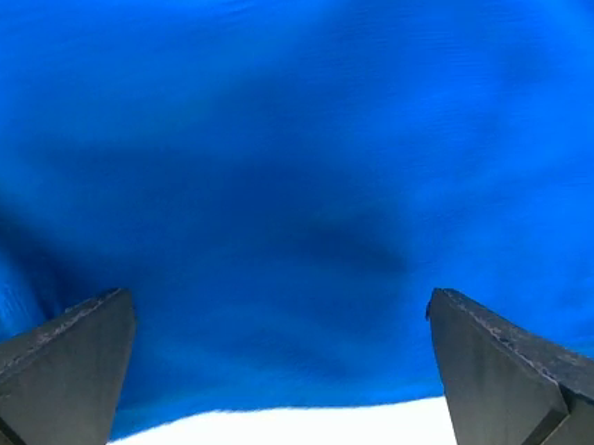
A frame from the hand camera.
i need the depth for the surface at (476, 61)
=> ~152 mm
how far apart the surface at (260, 337) and the surface at (586, 203)
=> ~115 mm
What's the range from the camera to the surface at (268, 391)?
=> ~176 mm
In this picture, how far from the camera is the surface at (222, 323)?
=> ~161 mm
